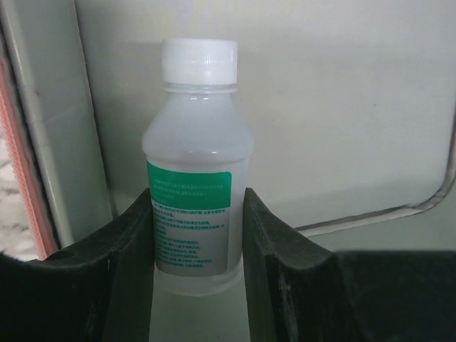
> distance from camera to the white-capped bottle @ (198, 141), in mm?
~111 millimetres
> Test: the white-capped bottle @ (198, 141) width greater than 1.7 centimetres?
yes
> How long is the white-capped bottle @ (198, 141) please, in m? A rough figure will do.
~0.10 metres
